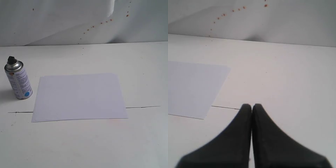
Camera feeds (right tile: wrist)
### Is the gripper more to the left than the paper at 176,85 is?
No

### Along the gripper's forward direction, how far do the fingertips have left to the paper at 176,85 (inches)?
11.8 in

